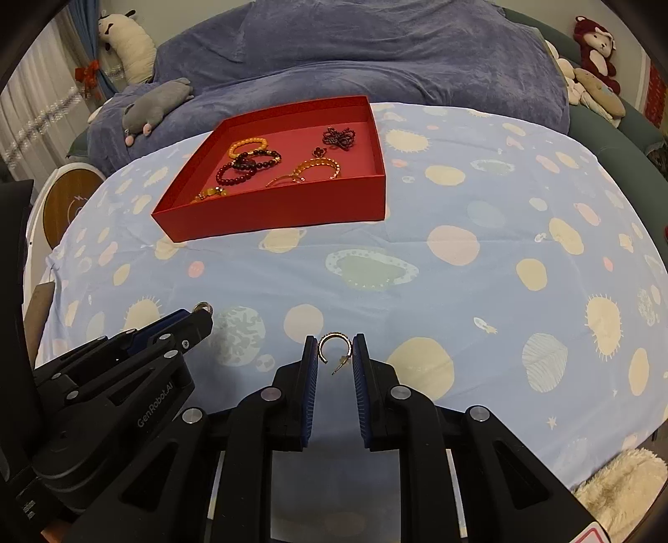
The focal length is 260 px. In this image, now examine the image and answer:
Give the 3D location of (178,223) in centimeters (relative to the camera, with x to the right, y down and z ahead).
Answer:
(-16.5, -6.0, 23.1)

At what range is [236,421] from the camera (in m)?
0.061

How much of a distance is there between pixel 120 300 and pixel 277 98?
0.828 meters

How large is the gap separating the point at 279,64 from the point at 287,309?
1.282 m

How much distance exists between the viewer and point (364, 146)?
309 millimetres

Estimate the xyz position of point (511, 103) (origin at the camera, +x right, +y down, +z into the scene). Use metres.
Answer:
(0.651, -0.656, 0.617)

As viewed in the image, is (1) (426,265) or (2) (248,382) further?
(1) (426,265)

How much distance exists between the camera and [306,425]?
0.069m

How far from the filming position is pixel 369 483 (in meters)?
0.120

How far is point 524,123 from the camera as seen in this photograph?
351 millimetres

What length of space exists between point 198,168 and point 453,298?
0.344m

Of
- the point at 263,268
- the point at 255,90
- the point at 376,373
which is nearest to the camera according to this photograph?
the point at 376,373

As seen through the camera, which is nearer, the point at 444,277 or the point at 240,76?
the point at 444,277

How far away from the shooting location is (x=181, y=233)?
9.61 inches

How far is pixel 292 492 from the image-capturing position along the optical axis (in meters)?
0.120

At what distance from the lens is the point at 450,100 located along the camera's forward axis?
660 millimetres

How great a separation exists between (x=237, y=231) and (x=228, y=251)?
0.023 meters

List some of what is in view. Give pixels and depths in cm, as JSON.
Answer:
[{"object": "light blue planet-print sheet", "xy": [480, 259], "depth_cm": 19.4}]
